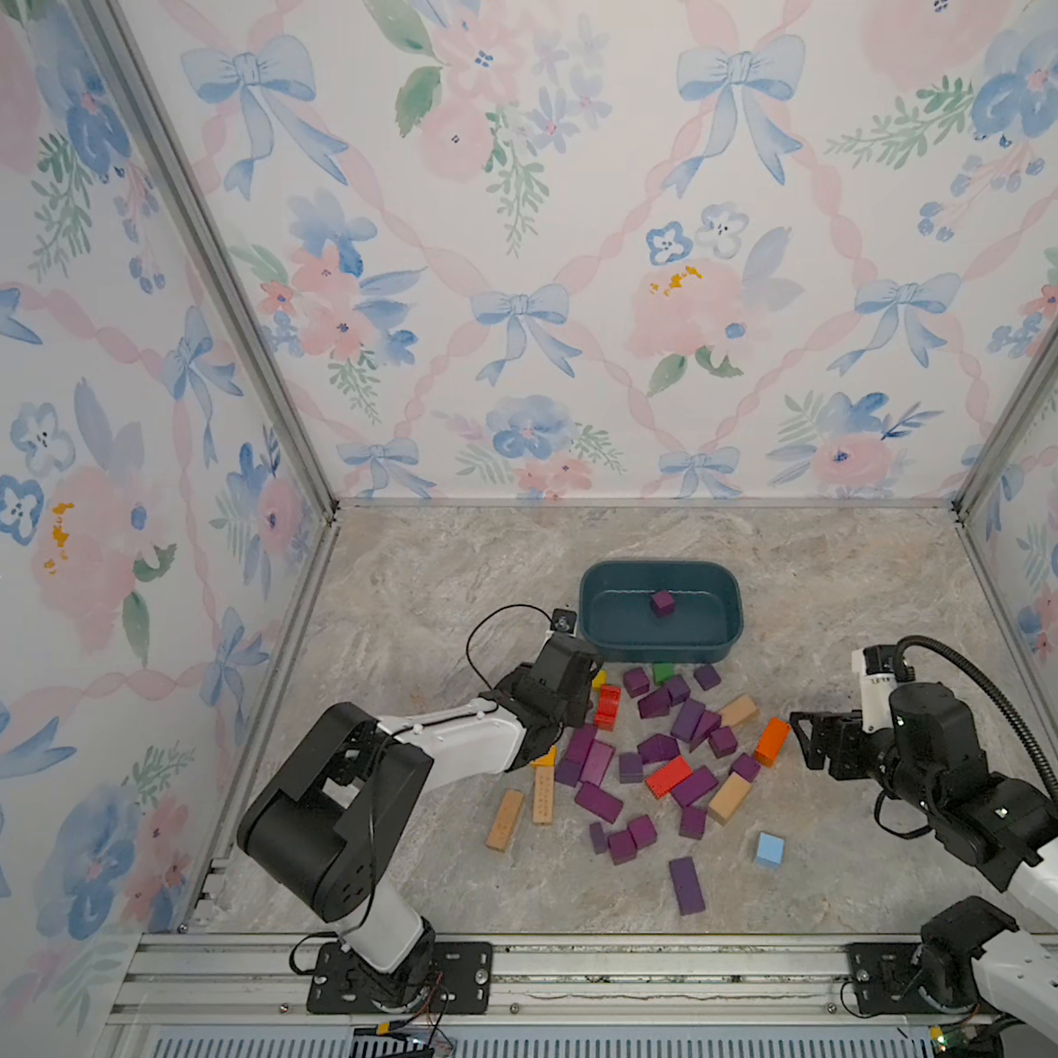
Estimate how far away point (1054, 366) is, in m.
1.004
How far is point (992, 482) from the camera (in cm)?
119.3
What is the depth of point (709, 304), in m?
0.974
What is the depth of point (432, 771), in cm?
49.5
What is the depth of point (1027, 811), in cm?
55.6
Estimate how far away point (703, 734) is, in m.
0.927
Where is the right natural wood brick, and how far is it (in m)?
(742, 709), 0.963 m
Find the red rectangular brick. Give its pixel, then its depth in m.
(662, 782), 0.899 m
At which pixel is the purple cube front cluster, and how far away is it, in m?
(643, 830), 0.843 m
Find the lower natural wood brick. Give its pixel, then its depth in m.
(731, 795), 0.874 m
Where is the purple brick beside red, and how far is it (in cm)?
(689, 792), 89.5 cm
